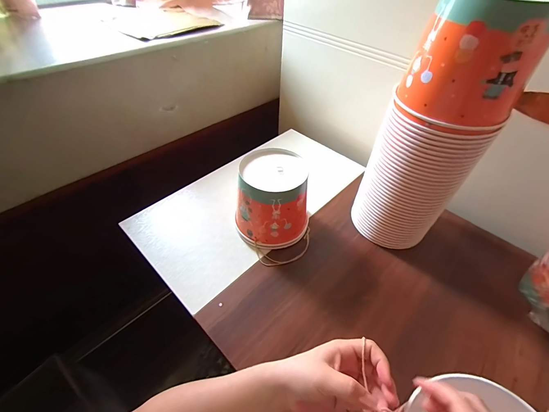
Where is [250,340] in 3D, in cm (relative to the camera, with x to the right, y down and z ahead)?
(-3.9, 21.9, 42.8)

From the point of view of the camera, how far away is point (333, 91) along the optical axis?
98.3 cm

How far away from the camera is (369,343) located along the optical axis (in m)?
0.286

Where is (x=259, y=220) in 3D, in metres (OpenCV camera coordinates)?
(-0.029, 0.028, 0.503)

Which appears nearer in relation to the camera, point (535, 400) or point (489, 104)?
point (489, 104)

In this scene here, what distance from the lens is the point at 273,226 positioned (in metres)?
0.505

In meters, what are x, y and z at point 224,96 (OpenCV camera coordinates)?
(-0.191, -0.421, 1.007)

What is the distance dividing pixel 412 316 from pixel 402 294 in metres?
0.040

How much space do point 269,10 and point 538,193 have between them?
3.378 ft

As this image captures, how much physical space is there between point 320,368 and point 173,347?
1168 millimetres

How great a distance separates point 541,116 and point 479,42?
0.982ft

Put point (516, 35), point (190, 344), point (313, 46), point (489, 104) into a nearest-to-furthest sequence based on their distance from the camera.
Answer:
point (516, 35), point (489, 104), point (313, 46), point (190, 344)

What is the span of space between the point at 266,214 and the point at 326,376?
0.282 metres

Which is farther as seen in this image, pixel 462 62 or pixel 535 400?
pixel 535 400

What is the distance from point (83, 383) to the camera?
36.00 inches

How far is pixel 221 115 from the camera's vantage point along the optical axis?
41.09 inches

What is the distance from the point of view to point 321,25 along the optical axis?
83.2 cm

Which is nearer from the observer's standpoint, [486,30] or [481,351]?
[486,30]

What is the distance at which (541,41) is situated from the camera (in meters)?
0.293

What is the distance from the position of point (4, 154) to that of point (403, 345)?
75.1 cm

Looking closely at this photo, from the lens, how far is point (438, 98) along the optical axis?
348mm

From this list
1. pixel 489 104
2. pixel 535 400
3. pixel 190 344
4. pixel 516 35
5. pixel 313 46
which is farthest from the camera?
pixel 190 344

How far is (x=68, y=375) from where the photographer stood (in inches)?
33.96
